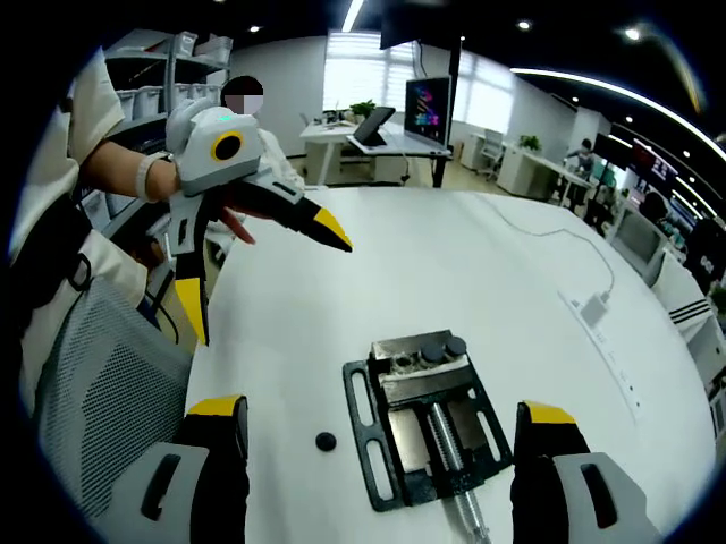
vise (x, y): (427, 413)
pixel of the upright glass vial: Not in the image
measured depth of the surface at (442, 213): 52.0 centimeters
